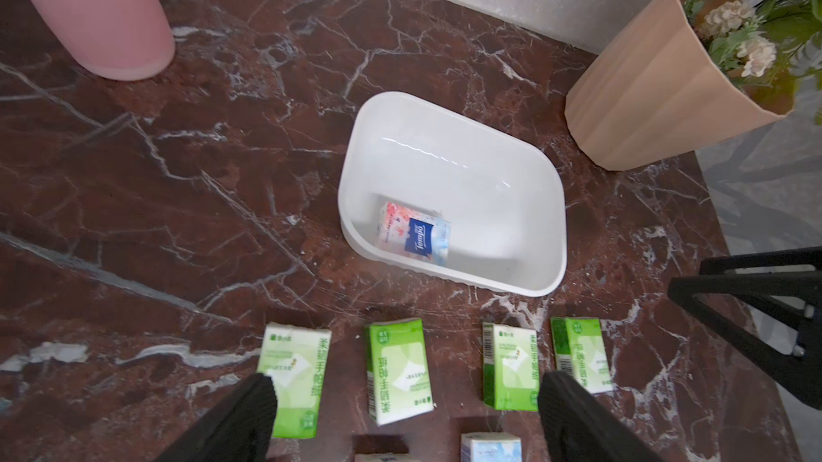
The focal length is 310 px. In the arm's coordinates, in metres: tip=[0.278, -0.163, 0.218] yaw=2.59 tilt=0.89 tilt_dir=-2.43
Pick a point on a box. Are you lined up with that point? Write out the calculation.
Box: pixel (400, 393)
Going straight down, the gripper lands at: (329, 358)
Error right in the picture ≈ 0.061 m
Error up in the picture ≈ -0.027 m
Picture right, in the arm's axes = (cos(yaw), sin(yaw)) = (cos(2.59), sin(2.59)) = (-0.852, 0.524)
Picture up, in the arm's axes = (-sin(yaw), cos(yaw)) = (-0.524, -0.852)
Move = error right · picture right + error up · picture up = 0.061 · (-0.852, 0.524) + (-0.027) · (-0.524, -0.852) = (-0.038, 0.055) m
Target = tip + move = (0.278, -0.163) + (-0.038, 0.055) = (0.240, -0.108) m
Length of the move = √((-0.038)² + 0.055²) = 0.067 m
Lined up (within 0.02 m)? 0.067 ≥ 0.02, so no
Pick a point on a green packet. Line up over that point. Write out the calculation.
Green packet: pixel (293, 355)
Going straight down, the gripper lands at: (329, 358)
Error right in the picture ≈ -0.028 m
Error up in the picture ≈ 0.002 m
Picture right, in the arm's axes = (cos(yaw), sin(yaw)) = (cos(2.59), sin(2.59)) = (-0.852, 0.524)
Picture up, in the arm's axes = (-sin(yaw), cos(yaw)) = (-0.524, -0.852)
Move = error right · picture right + error up · picture up = -0.028 · (-0.852, 0.524) + 0.002 · (-0.524, -0.852) = (0.023, -0.016) m
Target = tip + move = (0.278, -0.163) + (0.023, -0.016) = (0.301, -0.179) m
Length of the move = √(0.023² + (-0.016)²) = 0.028 m
Already lined up (within 0.02 m)? 0.028 ≥ 0.02, so no
